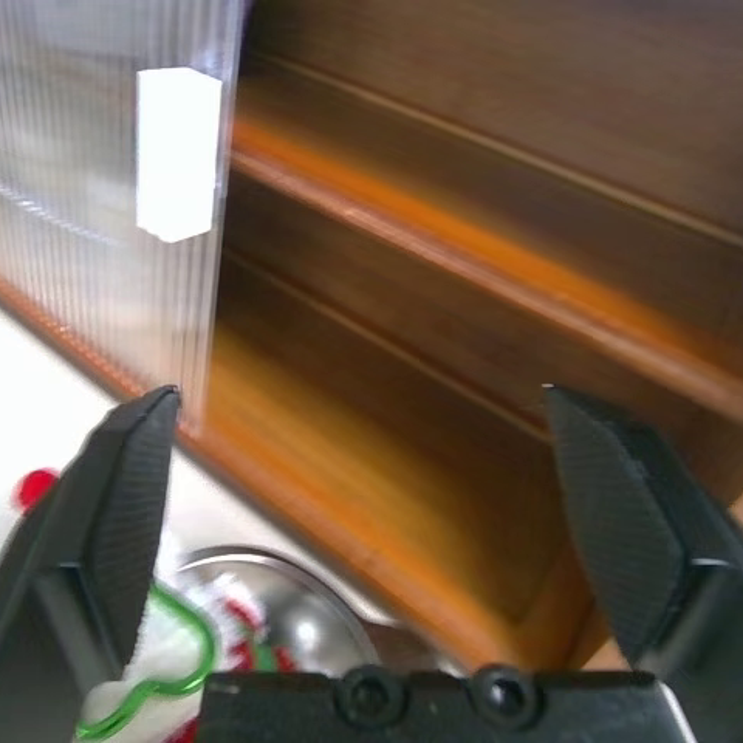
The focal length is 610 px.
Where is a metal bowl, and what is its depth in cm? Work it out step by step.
Position in the image: (308, 619)
Edge pixels: (266, 630), (310, 574)
Size in the image = sqrt((310 - 266)^2 + (630 - 574)^2) = 71 px
Actual size: about 3.2 cm
Depth = focal length * actual size / size in the image = 610 * 3.2 / 71 = 27.5 cm
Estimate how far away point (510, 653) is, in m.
0.254
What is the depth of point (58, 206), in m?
0.299
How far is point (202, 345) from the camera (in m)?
0.275
